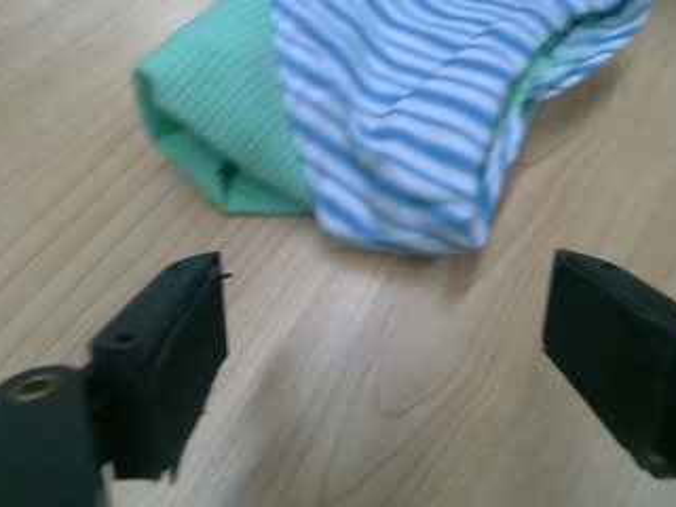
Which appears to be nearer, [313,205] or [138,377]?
[138,377]

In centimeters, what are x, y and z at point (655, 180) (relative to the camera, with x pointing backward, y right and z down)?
(-16.0, 11.2, -2.6)

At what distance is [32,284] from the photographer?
5.85 inches

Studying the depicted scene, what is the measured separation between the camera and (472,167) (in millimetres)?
128

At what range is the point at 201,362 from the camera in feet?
0.27

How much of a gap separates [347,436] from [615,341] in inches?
2.99

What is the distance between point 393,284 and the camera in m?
0.15

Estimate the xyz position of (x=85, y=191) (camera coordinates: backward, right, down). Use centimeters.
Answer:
(-16.3, -9.0, -2.2)

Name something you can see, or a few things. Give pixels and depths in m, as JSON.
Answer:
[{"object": "cloth", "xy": [398, 117], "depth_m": 0.133}]

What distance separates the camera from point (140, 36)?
19.5 cm

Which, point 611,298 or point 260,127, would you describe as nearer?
point 611,298

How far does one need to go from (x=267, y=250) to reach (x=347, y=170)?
3.8 cm

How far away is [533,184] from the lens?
0.16m

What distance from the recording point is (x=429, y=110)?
0.437 feet

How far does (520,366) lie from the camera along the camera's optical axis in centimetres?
13.4

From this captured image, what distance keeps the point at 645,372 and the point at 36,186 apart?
0.19 metres

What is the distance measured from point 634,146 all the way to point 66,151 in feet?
0.69

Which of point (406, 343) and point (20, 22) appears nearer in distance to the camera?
point (406, 343)
